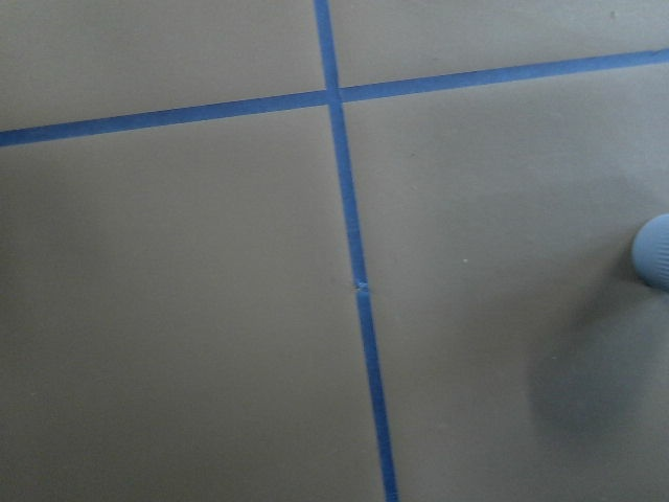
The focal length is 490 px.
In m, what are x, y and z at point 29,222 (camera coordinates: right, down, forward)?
(-0.217, -0.022, 0.344)

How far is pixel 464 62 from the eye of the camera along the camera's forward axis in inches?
12.96

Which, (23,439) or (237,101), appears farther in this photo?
(23,439)

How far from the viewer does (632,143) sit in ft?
1.089

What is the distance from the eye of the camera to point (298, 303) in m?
0.346

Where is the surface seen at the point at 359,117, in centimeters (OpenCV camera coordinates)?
(1.7, -9.4, 33.4)

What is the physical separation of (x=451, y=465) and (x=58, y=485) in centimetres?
29.3

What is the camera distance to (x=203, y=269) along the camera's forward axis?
0.345 m

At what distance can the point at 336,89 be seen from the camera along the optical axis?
0.332m

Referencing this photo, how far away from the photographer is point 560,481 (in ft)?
1.162

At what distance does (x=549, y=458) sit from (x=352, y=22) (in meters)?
0.338

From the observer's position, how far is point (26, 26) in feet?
1.091

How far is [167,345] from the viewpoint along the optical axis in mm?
351

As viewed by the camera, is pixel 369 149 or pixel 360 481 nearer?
pixel 369 149

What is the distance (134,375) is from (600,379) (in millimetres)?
336

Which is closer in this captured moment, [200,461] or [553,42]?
[553,42]

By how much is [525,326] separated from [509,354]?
0.073 ft

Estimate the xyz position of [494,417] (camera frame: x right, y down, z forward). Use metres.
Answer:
(0.116, 0.118, 0.351)

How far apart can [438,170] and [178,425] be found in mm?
262

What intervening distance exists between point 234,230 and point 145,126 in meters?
0.094

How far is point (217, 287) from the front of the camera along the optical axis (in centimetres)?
34.6
